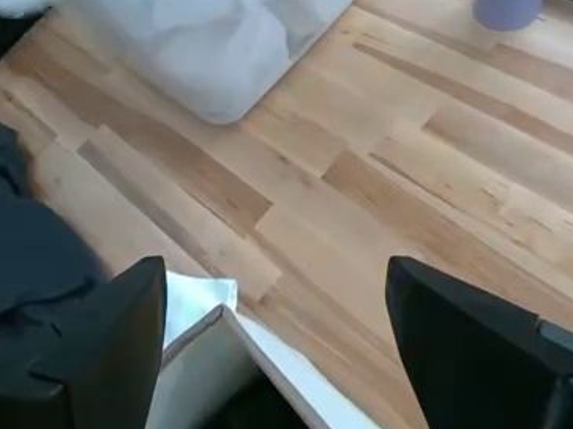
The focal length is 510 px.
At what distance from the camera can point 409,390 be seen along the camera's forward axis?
0.40 metres

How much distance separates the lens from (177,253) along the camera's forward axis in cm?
48.7

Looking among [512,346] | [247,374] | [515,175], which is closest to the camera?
[512,346]

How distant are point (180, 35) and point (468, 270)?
0.988 feet

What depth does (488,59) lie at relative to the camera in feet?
1.61

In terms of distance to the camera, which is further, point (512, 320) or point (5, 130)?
point (5, 130)

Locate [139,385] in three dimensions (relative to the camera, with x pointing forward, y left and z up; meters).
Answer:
(0.084, 0.025, -0.028)

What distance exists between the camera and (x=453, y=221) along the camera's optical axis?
44.3 cm

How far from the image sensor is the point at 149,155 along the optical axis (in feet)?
1.76

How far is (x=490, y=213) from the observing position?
0.44 meters

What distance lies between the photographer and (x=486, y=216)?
0.44 m

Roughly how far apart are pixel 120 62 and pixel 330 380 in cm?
43.8

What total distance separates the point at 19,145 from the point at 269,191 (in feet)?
1.08

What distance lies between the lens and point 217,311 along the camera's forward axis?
23.9 centimetres

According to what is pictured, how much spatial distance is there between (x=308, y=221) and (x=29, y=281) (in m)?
0.27

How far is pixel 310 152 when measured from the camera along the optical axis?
1.629 ft

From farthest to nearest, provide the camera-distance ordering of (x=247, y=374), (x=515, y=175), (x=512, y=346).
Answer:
(x=515, y=175) > (x=247, y=374) > (x=512, y=346)

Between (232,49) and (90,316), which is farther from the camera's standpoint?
(232,49)

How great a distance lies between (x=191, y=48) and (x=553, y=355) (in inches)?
16.07

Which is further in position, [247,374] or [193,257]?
[193,257]

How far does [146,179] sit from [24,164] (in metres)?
0.17

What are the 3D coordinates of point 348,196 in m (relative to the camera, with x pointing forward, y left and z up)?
(0.471, -0.054, 0.017)

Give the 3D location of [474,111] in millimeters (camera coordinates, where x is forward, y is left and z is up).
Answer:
(475, -166, 93)
